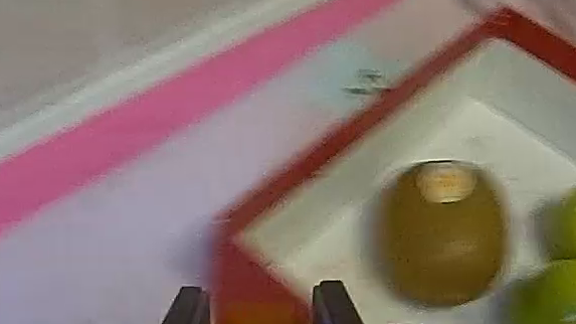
(1) Sorting the image centre and the kiwi by x ascending, which comes first, the object or the centre?
Solution: The centre
(2) If this photo were rotated 180 degrees, would the kiwi end up left of centre?
Solution: Yes
